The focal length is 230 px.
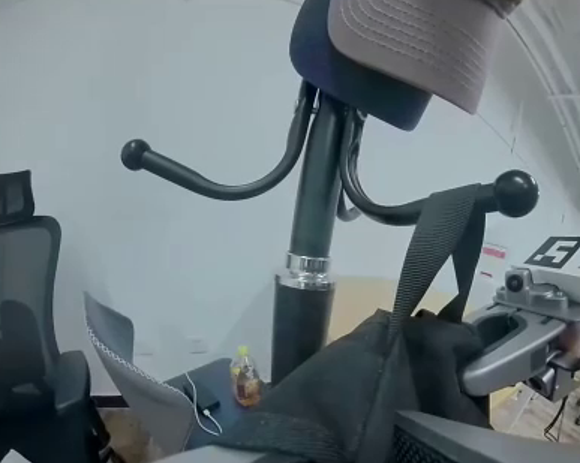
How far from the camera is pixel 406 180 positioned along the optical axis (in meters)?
1.310

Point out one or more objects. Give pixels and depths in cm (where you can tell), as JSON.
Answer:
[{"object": "flat webbing strap", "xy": [433, 253]}, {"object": "coat rack", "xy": [315, 210], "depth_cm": 16.5}, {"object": "backpack", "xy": [378, 375]}]

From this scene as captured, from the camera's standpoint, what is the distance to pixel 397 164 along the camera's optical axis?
1.284 m

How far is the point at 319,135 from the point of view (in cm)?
16.2

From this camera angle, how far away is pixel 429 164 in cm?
134.0

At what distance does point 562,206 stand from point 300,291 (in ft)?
14.732

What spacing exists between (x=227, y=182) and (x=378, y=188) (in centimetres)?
79.9

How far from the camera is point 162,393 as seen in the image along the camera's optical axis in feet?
1.206

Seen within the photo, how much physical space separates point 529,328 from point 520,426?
1693 mm

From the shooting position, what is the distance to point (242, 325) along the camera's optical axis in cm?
114.4

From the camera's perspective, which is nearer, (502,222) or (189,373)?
(189,373)

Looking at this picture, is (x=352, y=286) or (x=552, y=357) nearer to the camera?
(x=552, y=357)

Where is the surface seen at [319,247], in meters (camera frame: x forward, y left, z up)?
(0.168, -0.022, -0.012)

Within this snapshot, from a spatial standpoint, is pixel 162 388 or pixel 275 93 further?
pixel 275 93

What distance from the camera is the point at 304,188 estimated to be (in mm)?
168

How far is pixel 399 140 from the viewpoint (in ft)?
4.159

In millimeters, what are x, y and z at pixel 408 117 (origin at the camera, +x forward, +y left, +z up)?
(145, -76, 85)

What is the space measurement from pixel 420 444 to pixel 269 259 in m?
1.117
